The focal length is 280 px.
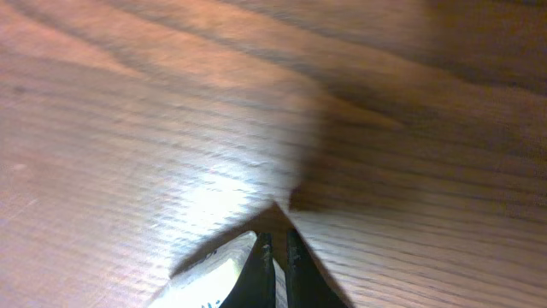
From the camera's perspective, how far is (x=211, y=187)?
0.377 feet

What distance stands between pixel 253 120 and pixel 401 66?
2.22 inches

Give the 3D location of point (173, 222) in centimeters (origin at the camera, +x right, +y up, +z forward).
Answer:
(-4.2, -3.0, 12.0)

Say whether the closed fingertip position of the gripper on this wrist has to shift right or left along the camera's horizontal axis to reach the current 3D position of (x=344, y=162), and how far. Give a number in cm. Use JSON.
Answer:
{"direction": "right", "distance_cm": 2.8}

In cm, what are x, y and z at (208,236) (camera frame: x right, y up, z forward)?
(-2.7, -3.6, 11.9)

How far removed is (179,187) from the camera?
0.117m

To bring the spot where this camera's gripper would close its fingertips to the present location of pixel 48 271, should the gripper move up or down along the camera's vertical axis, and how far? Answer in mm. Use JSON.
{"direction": "down", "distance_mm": 24}

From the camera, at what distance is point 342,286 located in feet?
0.368

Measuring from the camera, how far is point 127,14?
109 mm

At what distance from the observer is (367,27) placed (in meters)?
0.096

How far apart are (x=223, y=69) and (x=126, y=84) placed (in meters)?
0.042

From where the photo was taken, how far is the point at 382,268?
0.108 meters

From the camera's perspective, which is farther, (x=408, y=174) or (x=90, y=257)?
(x=90, y=257)

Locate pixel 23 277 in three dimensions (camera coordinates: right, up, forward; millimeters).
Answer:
(-125, -63, 139)

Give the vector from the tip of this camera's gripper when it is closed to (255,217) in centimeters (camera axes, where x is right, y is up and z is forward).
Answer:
(-0.6, 0.8, 1.9)

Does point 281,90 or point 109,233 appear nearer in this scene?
point 281,90

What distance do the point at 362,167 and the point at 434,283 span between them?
54mm

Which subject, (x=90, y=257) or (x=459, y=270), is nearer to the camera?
(x=459, y=270)

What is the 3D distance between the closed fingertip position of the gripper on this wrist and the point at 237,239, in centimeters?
2.5

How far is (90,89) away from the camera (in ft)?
0.384

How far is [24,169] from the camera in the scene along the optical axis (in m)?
0.129

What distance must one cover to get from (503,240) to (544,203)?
0.060ft

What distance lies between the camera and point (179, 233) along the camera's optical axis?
12.1 cm

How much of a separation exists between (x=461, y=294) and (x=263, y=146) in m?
0.095
